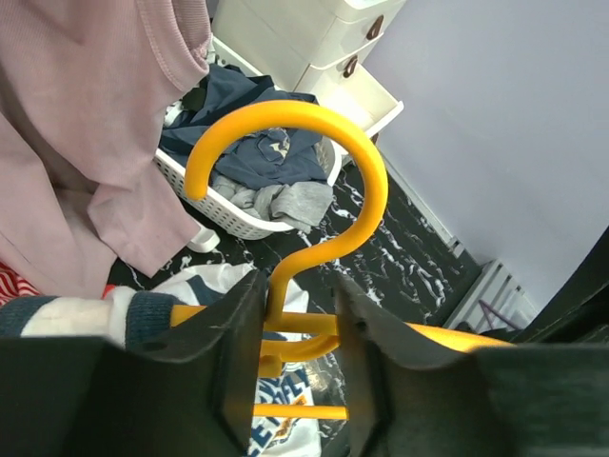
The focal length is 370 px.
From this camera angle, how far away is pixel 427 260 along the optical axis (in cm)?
69.0

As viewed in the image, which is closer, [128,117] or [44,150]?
[128,117]

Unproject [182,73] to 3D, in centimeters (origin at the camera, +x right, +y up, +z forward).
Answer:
(-8.2, 10.5, 24.4)

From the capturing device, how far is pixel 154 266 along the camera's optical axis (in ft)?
1.460

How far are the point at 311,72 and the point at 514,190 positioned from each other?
0.459 m

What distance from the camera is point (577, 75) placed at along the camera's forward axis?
582 mm

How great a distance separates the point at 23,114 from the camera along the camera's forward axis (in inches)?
12.20

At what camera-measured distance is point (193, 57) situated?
0.256 metres

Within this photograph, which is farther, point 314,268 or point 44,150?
point 314,268

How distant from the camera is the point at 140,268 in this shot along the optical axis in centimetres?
43.7

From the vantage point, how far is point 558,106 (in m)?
0.614

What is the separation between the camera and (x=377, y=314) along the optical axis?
9.8 centimetres

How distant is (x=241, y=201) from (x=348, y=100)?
0.443m

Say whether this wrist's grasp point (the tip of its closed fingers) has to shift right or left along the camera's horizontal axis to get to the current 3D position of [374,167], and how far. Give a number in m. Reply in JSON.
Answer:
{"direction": "right", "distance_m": 0.020}

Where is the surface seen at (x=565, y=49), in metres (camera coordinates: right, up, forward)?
(0.409, 0.286, 0.577)

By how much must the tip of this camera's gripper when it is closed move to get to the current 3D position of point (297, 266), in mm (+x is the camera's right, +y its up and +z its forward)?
(-1, 8, -25)

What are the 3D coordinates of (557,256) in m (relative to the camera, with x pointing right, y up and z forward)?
(0.492, -0.048, 0.719)

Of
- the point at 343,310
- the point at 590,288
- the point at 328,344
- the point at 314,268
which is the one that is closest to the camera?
the point at 343,310

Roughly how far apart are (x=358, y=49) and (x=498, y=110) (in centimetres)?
28.4

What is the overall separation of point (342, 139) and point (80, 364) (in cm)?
7.6

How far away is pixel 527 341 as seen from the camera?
185 mm

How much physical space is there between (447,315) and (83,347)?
2.255 ft

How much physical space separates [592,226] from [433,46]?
43.8 cm

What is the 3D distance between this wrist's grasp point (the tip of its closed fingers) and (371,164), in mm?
67

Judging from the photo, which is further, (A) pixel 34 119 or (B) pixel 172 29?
(A) pixel 34 119

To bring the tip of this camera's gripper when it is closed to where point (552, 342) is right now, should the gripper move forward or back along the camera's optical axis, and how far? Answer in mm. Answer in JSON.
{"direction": "forward", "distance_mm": 33}

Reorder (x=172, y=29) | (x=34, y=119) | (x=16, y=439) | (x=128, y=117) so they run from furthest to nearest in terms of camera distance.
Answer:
(x=34, y=119) > (x=128, y=117) > (x=172, y=29) > (x=16, y=439)
